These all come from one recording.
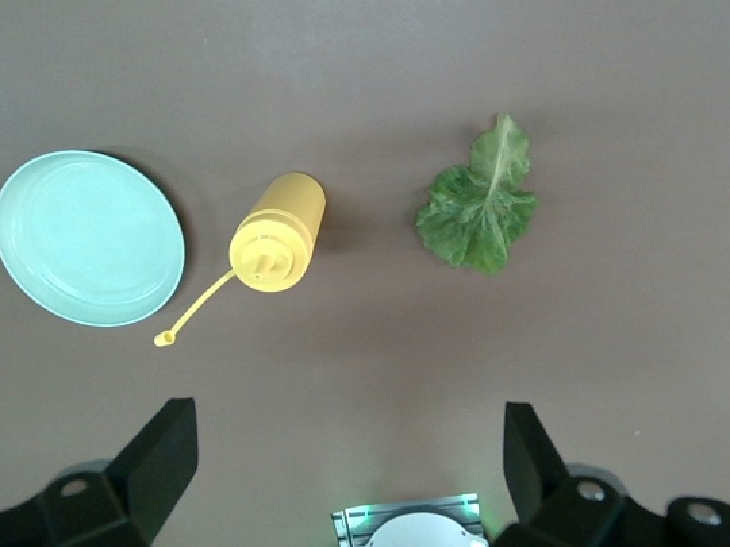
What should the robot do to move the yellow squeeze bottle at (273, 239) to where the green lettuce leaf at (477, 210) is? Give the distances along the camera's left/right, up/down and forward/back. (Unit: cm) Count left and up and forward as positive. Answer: -18.1, 2.7, 15.2
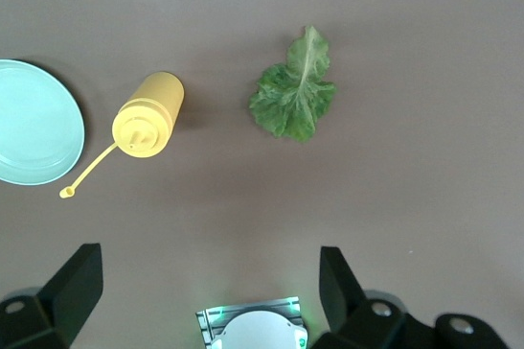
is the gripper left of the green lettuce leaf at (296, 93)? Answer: Yes
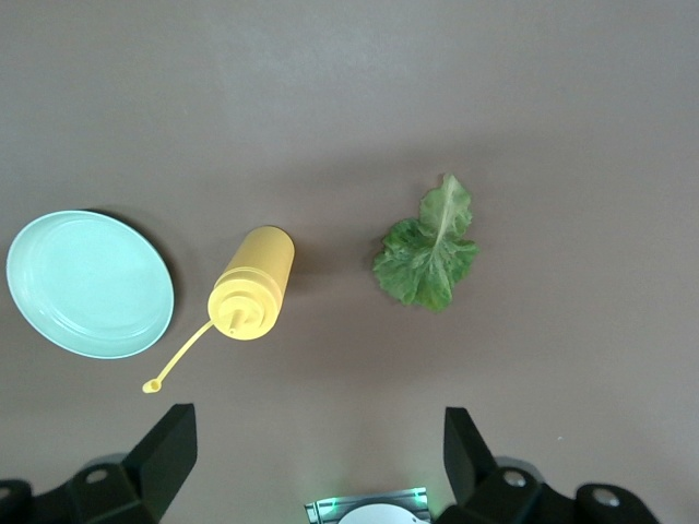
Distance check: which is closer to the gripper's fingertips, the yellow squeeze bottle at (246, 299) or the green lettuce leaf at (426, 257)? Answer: yellow squeeze bottle
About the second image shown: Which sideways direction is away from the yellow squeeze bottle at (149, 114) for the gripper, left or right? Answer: right
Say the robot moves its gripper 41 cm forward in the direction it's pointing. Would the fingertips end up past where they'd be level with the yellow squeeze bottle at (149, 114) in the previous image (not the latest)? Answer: Yes
